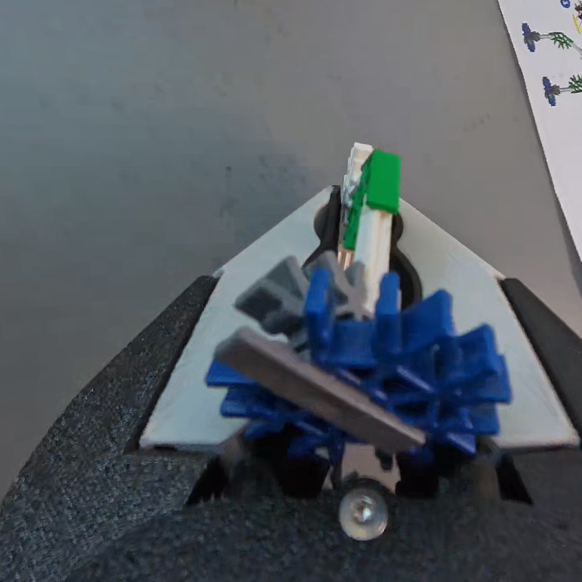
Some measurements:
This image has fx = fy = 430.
does the spot at [82, 398] exceed 20 centimetres in distance from the camera
Return a boolean.
False
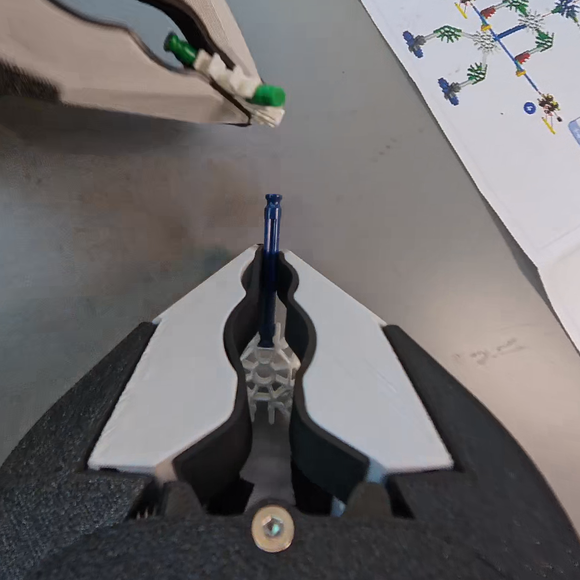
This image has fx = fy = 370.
does the spot at [94, 393] exceed 3 centimetres in distance from the camera
Return a boolean.
True
